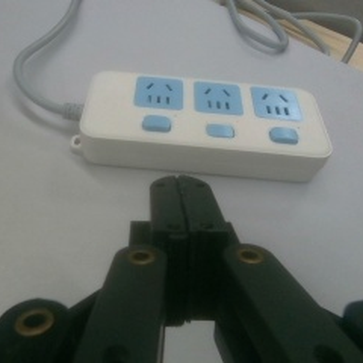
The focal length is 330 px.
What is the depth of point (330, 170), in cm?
24.1
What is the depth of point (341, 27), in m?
0.39
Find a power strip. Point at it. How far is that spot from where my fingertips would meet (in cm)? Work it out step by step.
Where the fingertips would meet: pixel (173, 200), depth: about 11.2 cm
Power strip: pixel (203, 124), depth: about 21.8 cm
Ahead = object depth - fingertip depth = 21.8 - 11.2 = 10.6 cm
Right of the fingertips: about 2.8 cm
Down from the fingertips: about -4.4 cm
Straight-line distance = sqrt(ahead^2 + right^2 + down^2) = sqrt(10.6^2 + 2.8^2 + (-4.4)^2) = 11.8 cm
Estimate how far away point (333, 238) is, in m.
0.21
